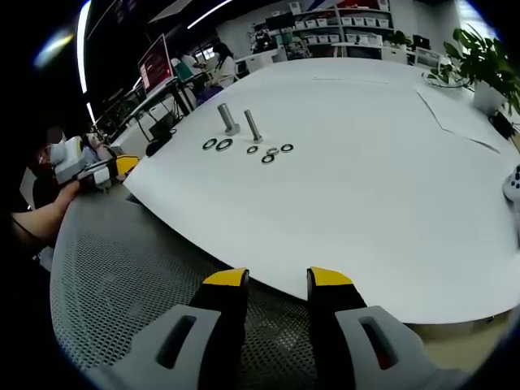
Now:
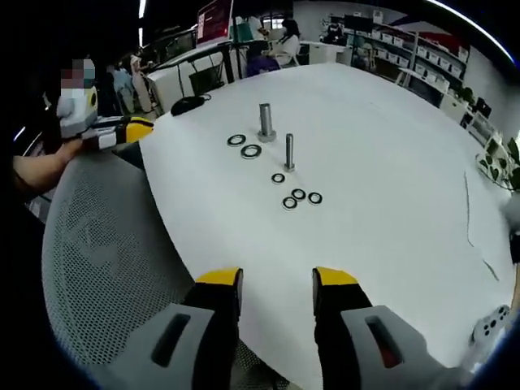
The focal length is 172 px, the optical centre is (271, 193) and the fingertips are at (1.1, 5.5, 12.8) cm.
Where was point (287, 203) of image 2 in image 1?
[265, 160]
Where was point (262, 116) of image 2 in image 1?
[223, 115]
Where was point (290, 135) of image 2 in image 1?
[248, 111]
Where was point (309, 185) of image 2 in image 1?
[279, 143]
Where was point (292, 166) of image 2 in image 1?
[259, 137]
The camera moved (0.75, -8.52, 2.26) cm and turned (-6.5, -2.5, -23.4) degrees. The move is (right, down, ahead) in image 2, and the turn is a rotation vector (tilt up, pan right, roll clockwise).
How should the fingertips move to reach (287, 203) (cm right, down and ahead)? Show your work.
In image 1: (265, 160)
Lens distortion: small
Without the rotation = (265, 160) rotated by (6.5, 2.5, 23.4) degrees = (290, 142)
Shift in y = 142 - 203 = -61 px
Pixels from centre = 142 - 193 = -51 px
Depth = (focal length * move down - pixels from centre * move ahead) / shift = (172 * (-8.52) - (-51) * 2.26) / (-61) = (-1465.44 - (-115.26)) / (-61) = -1350.18 / (-61) = 22.1 cm
Right of the camera = (x - centre x) * depth / focal length = (287 - 271) * 22.1 / 172 = 2.1 cm
Down from the camera = (y - centre y) * depth / focal length = (203 - 193) * 22.1 / 172 = 1.3 cm
From the fingertips = (right, down, depth) - fingertips = (2.1, 1.3, 22.1) - (1.1, 5.5, 12.8) = (1.0, -4.2, 9.3) cm
Between the fingers? no
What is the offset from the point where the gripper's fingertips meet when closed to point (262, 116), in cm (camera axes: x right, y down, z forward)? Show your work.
In image 1: (223, 115)
Lens distortion: too large to triangulate
Estimated depth: about 26.3 cm
Right of the camera: about -1.4 cm
Down from the camera: about -12.7 cm
From the fingertips = (right, down, depth) - fingertips = (-1.4, -12.7, 26.3) - (1.1, 5.5, 12.8) = (-2.5, -18.2, 13.5) cm
Between the fingers? no
